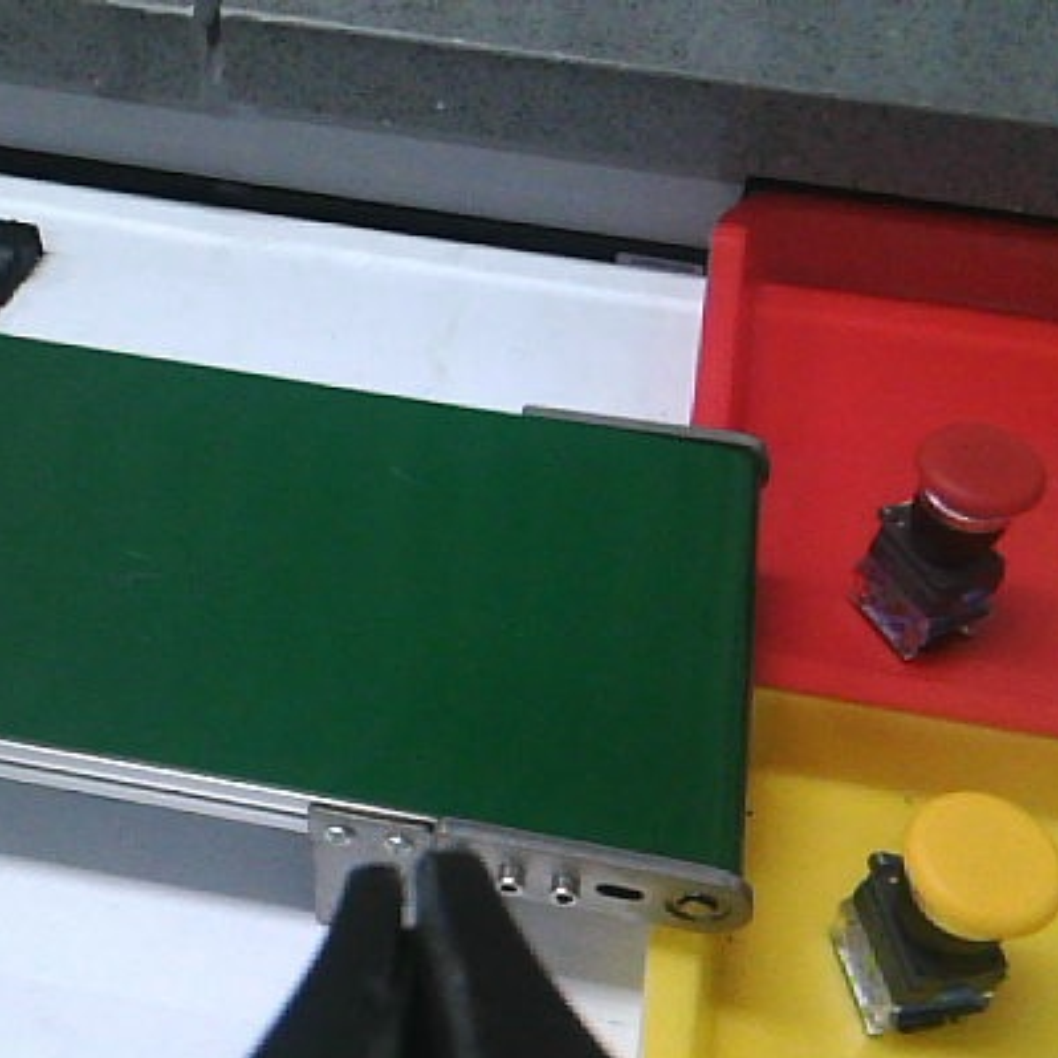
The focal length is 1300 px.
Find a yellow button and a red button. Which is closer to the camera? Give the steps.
Yellow button: pixel (985, 868), depth: about 31.7 cm
Red button: pixel (979, 470), depth: about 39.5 cm
Depths: 31.7 < 39.5
Closer: yellow button
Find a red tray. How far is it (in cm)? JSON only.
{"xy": [868, 324], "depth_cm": 54.8}
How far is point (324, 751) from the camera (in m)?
0.343
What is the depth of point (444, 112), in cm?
52.4
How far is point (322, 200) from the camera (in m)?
0.590
